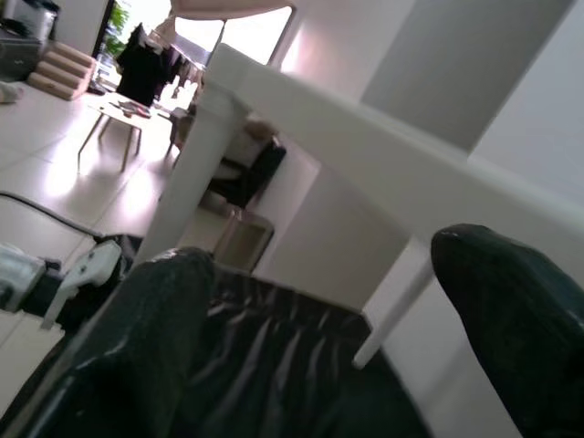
Camera distance of point column 518, row 414? Tell me briefly.
Approximately 7.0 centimetres.
Say which is nearer to the lens: point column 484, row 276 or point column 17, row 298. Answer in a sentence.
That would be point column 484, row 276.
Distance, point column 484, row 276 to point column 164, row 276? Answer in a sentence.
I'd say 6.6 centimetres.
Check if point column 164, row 276 is closer to camera than point column 42, row 306. True or false?
True
Estimate how far from the lens point column 139, row 280 is. Answer in a sentence.
It's about 7.1 centimetres away.
What's the z-distance of point column 555, row 312 from the camera? Tell me briefly.
Somewhere near 6.1 centimetres.
What's the distance between point column 42, row 306 and point column 518, row 414? Answer in a sentence.
I'd say 42.0 centimetres.
